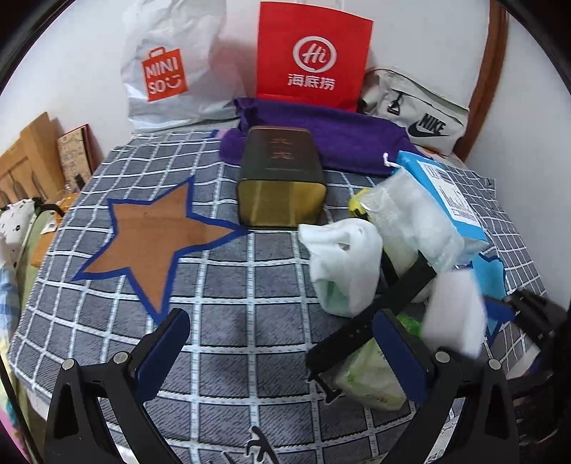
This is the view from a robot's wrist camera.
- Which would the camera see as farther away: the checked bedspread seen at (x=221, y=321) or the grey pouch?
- the grey pouch
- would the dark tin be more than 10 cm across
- no
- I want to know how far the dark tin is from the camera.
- 17.5 cm
